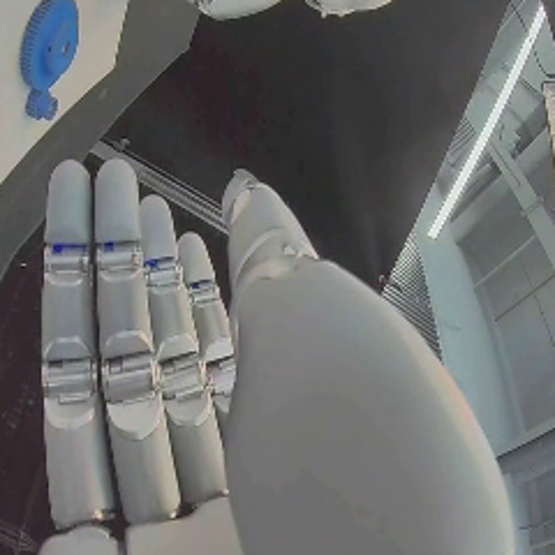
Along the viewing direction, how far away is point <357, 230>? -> Roughly 115.0 centimeters.
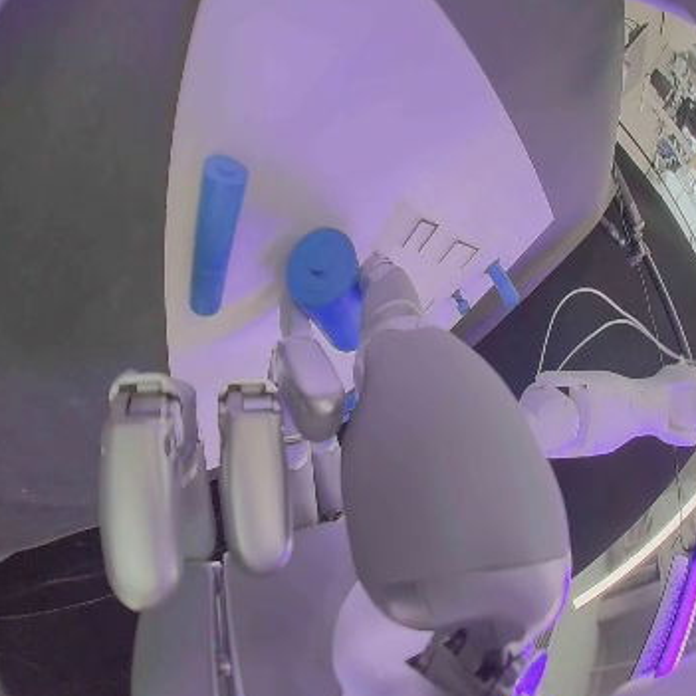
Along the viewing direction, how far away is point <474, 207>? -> Roughly 16.5 centimeters.
